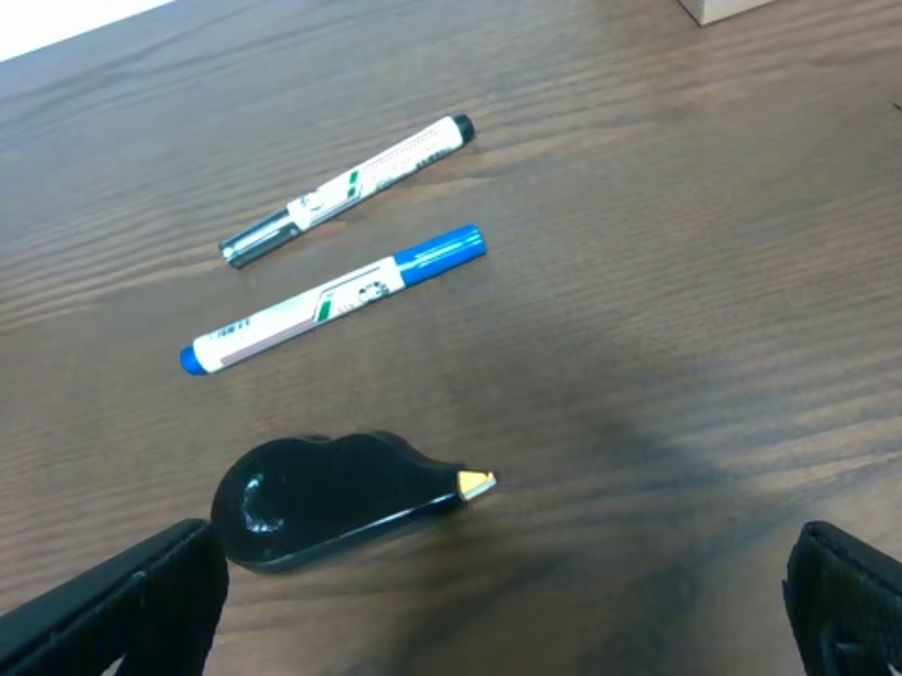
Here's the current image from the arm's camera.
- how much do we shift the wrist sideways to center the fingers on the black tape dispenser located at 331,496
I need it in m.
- Probably 0.056 m left.
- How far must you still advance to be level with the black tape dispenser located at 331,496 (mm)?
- Approximately 88 mm.
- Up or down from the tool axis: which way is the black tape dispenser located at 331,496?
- The gripper should go down.
